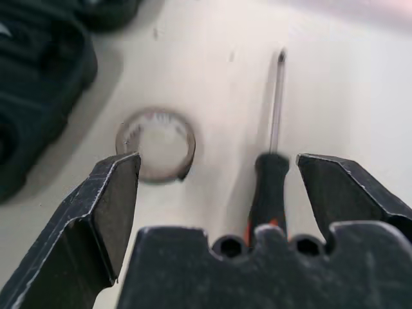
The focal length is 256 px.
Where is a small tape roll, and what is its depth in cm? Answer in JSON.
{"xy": [157, 143], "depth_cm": 16.0}
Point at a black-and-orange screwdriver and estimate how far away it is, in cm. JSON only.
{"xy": [270, 165], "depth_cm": 15.7}
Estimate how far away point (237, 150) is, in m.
0.17
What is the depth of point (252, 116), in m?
0.18
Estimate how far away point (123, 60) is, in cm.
18.3
